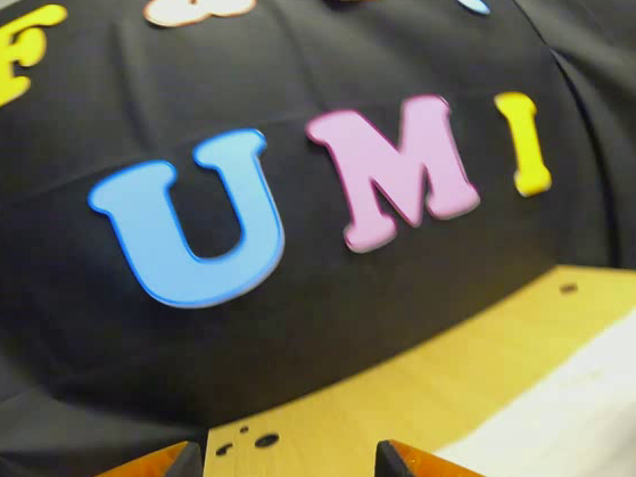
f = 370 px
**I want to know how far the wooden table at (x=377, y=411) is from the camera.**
62.2 centimeters

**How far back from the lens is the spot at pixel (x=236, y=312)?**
64.7 centimeters

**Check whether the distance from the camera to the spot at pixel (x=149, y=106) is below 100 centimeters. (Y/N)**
Y

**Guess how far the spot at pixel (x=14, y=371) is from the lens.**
46.8 centimeters

